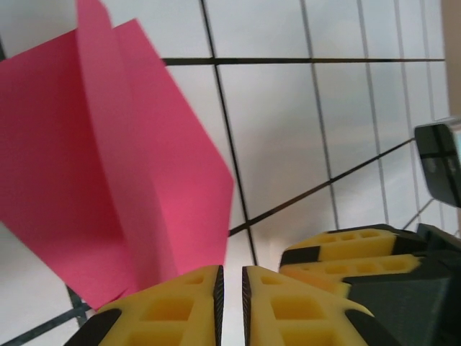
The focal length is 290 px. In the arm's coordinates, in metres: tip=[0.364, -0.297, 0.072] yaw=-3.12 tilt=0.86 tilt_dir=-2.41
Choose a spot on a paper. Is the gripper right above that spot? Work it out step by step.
Paper: pixel (117, 185)
Spot straight below the gripper: (152, 250)
Gap right in the picture ~ -0.017 m
Gap up in the picture ~ 0.031 m
Picture right, in the arm's axes = (cos(yaw), sin(yaw)) = (cos(-3.12), sin(-3.12)) = (-1.000, -0.022)
Picture up, in the arm's axes = (-sin(yaw), cos(yaw)) = (0.022, -1.000)
Move = gap right * picture right + gap up * picture up = -0.017 * (-1.000, -0.022) + 0.031 * (0.022, -1.000) = (0.018, -0.031) m
New position = tip + move = (0.364, -0.297) + (0.018, -0.031) = (0.382, -0.328) m
Length of the move = sqrt(0.018**2 + (-0.031)**2) = 0.036 m
Lined up (within 0.02 m)? 0.036 >= 0.02, so no
